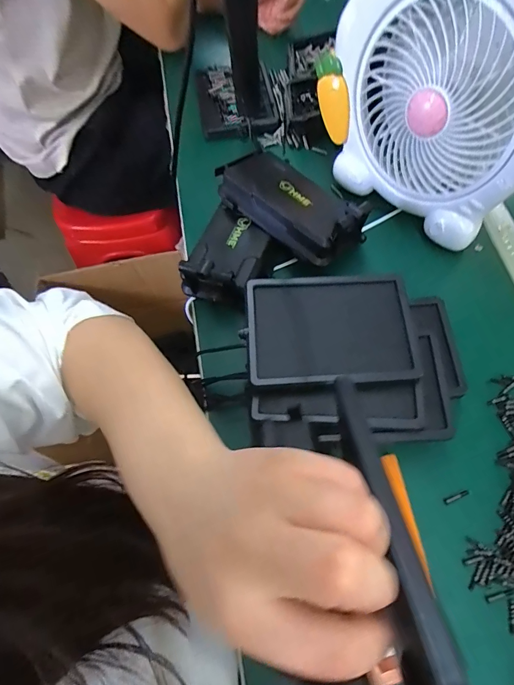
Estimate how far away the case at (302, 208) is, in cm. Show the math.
Opposite edges: (221, 168), (358, 241)
True size ≈ 19.2 cm
Size in the image = √((358 − 221)² + (241 − 168)²) = 155 px
Focal length ≈ 370 px
Depth = focal length × true size ÷ size in the image = 370 × 19.2 ÷ 155 = 45.8 cm
